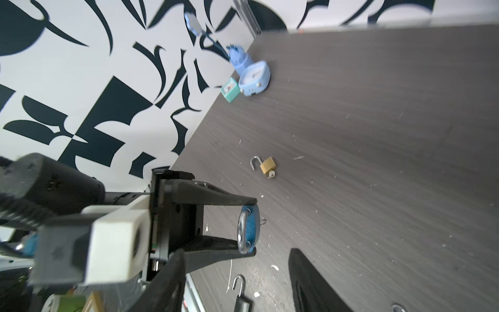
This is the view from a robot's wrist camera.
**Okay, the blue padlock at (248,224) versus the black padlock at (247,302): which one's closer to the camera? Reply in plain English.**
In the comparison between the blue padlock at (248,224) and the black padlock at (247,302), the closer to the camera is the blue padlock.

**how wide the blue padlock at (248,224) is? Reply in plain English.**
A grasp on the blue padlock at (248,224) requires a jaw opening of about 2.2 cm.

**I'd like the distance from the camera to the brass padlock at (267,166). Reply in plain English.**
From the viewpoint of this photo, the brass padlock at (267,166) is 41.6 cm away.

